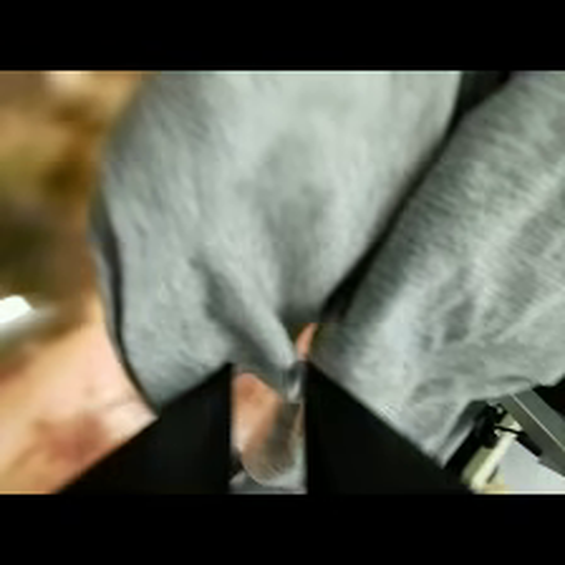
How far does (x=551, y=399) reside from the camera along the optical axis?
66.2cm

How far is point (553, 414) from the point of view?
496 mm

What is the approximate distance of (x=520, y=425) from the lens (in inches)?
19.31
